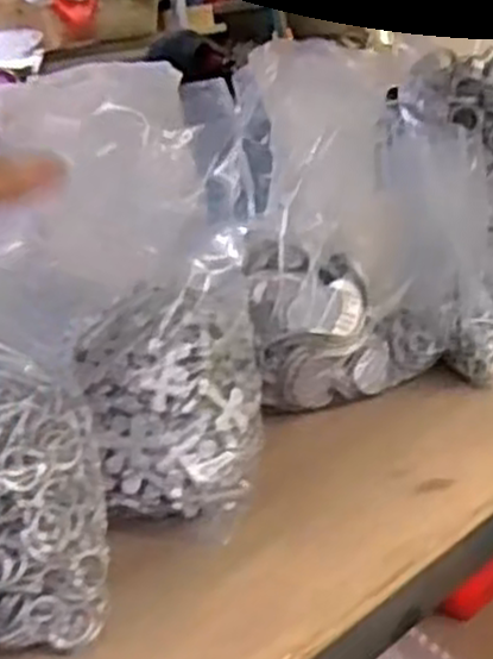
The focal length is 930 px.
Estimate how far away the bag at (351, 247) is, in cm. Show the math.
Edges: (325, 40), (348, 400)
Physical span ≈ 26.0 cm
Apparent span = √((348 - 325)² + (400 - 40)²) = 361 px
Distance from the camera = focal length · physical span / apparent span = 930 · 26.0 / 361 = 67.0 cm
